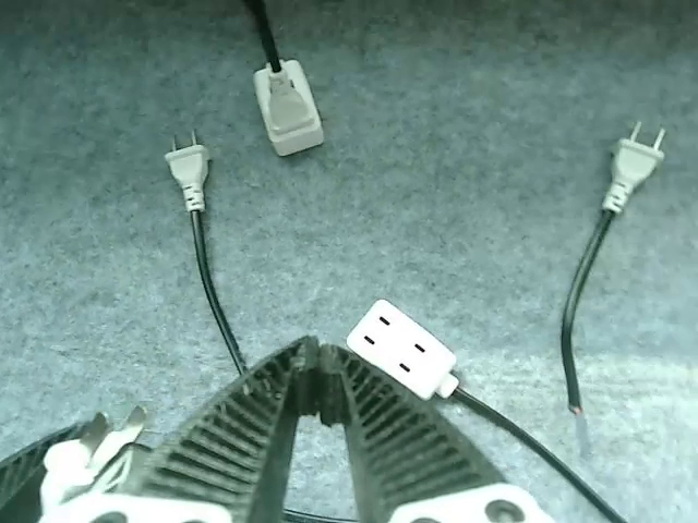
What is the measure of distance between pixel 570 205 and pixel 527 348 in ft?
0.27

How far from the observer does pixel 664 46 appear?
288 millimetres

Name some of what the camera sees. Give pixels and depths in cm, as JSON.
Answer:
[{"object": "white double outlet socket", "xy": [401, 347], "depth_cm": 23.7}]

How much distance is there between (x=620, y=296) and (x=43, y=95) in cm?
36.8

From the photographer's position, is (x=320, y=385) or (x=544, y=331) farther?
(x=544, y=331)

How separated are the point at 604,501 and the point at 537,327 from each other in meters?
0.09

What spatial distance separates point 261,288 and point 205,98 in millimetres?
128

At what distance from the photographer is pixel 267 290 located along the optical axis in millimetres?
272

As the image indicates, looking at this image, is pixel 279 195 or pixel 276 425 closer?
pixel 276 425

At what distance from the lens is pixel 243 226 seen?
0.28 meters

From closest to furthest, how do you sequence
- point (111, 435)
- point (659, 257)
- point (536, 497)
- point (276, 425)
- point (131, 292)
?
point (276, 425)
point (111, 435)
point (536, 497)
point (659, 257)
point (131, 292)

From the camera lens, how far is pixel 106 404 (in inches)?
10.47

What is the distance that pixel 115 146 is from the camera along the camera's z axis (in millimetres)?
305

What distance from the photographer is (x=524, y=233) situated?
0.27m

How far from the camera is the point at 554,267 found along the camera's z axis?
0.854 feet

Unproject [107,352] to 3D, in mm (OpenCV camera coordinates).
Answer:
(-141, 50, 274)

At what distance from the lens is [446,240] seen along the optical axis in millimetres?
270

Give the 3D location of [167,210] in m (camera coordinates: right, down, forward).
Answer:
(-0.114, -0.030, 0.291)
